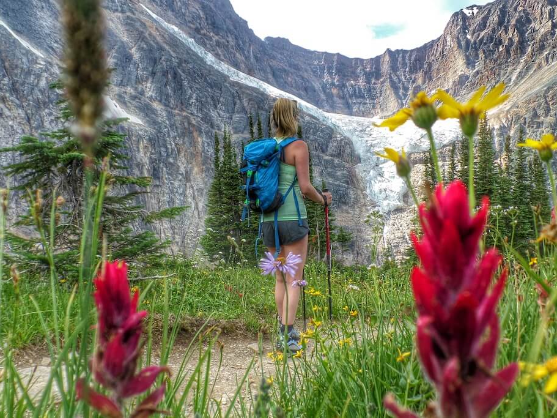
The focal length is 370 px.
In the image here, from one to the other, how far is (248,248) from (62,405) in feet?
80.3

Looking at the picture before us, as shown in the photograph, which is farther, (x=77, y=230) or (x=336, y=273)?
(x=336, y=273)

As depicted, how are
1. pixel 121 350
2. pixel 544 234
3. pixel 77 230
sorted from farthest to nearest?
1. pixel 77 230
2. pixel 544 234
3. pixel 121 350

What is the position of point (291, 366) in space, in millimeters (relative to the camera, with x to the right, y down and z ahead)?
(123, 1431, 3378)

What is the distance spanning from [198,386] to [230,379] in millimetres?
2893

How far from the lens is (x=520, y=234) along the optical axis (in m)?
25.2

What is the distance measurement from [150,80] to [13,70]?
84.8 ft

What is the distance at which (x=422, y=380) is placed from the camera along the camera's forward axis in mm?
1516

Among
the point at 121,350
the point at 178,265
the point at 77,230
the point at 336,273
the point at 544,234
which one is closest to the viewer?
the point at 121,350

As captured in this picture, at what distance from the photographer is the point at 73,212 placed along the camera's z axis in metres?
5.47

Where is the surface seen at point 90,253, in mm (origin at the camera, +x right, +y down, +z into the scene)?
(-291, 68, 579)

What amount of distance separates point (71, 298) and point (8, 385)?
1.61 ft

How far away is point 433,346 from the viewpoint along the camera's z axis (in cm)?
35

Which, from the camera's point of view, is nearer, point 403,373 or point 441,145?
point 403,373

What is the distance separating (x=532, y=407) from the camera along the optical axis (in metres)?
1.14

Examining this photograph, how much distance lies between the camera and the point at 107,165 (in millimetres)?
806

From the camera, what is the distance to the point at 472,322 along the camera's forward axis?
1.10 ft

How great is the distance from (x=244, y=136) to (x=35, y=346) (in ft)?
244

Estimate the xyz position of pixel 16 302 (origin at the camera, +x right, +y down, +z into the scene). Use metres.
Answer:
(-0.72, 0.26, 1.04)

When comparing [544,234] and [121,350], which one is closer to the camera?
[121,350]

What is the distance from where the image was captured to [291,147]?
14.7 ft

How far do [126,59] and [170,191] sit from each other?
1182 inches

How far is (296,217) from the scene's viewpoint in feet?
14.5
